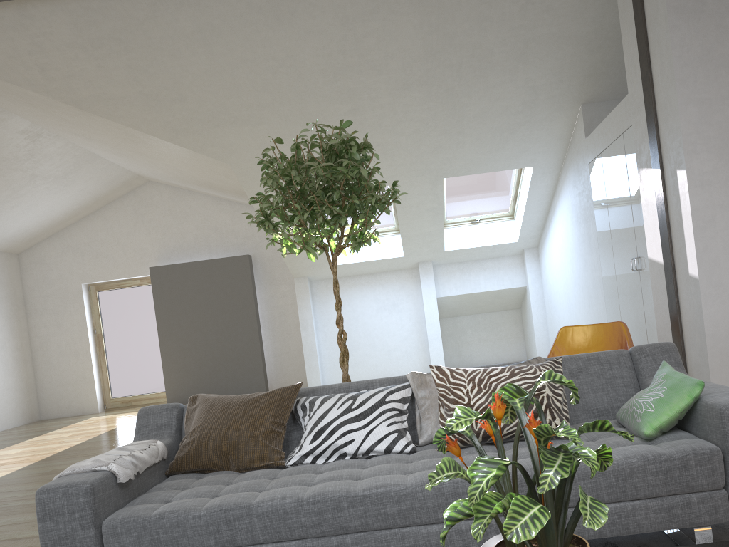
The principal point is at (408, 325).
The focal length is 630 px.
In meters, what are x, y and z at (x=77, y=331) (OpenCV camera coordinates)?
(-5.47, 0.09, 10.45)

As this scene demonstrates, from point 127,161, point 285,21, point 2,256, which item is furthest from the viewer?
point 2,256

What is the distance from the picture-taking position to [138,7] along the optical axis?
4.75 m

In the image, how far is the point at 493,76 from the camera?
230 inches

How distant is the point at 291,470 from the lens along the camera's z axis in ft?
8.20

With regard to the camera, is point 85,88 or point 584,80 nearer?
point 85,88

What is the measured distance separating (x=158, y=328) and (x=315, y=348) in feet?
9.01

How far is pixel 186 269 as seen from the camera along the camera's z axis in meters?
10.1

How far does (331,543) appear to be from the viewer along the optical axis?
83.3 inches

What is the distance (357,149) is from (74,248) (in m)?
9.05

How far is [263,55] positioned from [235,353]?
569cm

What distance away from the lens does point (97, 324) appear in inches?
418

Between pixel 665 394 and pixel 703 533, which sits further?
pixel 665 394

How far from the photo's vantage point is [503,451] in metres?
1.26

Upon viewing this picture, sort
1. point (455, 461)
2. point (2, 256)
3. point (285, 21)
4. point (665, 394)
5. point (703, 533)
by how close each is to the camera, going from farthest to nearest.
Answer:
point (2, 256) > point (285, 21) > point (665, 394) > point (703, 533) > point (455, 461)

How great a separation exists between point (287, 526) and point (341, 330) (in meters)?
1.40

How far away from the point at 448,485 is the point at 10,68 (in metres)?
5.26

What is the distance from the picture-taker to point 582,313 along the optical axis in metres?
7.28

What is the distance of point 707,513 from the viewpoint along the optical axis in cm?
209

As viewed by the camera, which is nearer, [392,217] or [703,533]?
[703,533]

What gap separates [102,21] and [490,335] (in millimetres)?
7032

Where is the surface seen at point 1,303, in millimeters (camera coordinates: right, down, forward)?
(-6354, -347, 9878)

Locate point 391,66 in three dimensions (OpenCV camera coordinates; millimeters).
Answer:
(-145, -2295, 5593)
